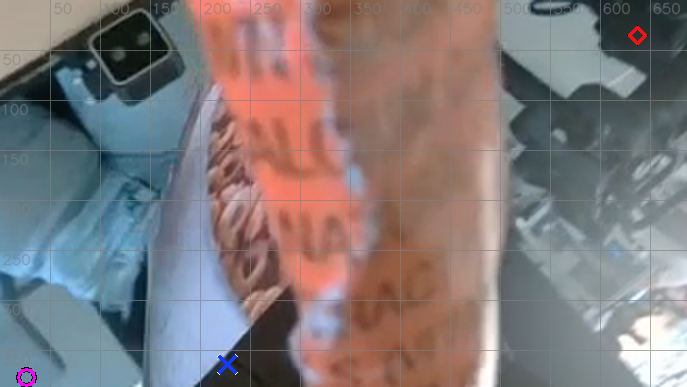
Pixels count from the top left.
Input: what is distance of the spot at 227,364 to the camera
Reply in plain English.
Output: Looks like 0.073 m.
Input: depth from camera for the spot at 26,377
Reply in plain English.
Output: It's roughly 0.780 m from the lens.
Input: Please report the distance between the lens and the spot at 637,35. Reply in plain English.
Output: 0.686 m from the camera.
